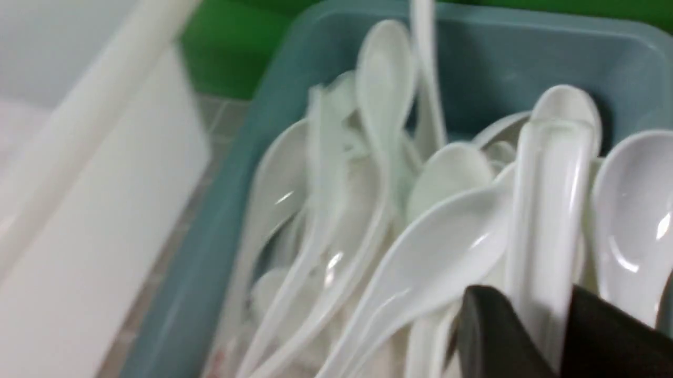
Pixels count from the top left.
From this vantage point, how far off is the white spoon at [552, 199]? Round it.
11 cm.
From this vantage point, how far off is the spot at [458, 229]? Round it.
20 cm.
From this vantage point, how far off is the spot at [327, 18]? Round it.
31 cm.
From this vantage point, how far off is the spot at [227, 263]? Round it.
25 cm.
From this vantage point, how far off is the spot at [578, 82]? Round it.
29 cm.
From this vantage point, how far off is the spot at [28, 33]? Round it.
35 cm.
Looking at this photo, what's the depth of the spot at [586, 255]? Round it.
19 cm.
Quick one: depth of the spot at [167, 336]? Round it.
22 cm.
